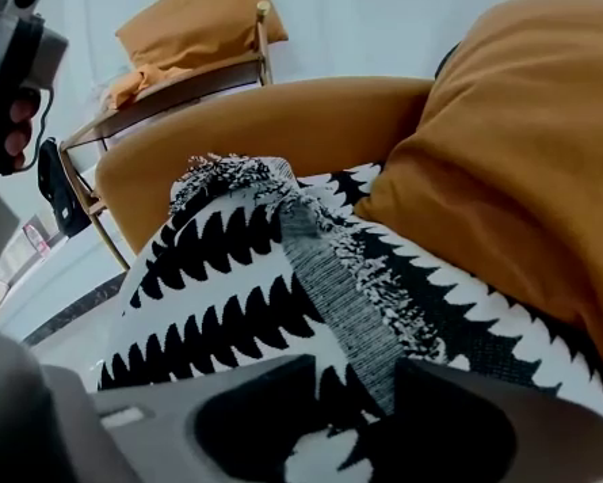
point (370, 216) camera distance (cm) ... 19
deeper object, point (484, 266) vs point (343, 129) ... point (343, 129)
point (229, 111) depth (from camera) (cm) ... 23
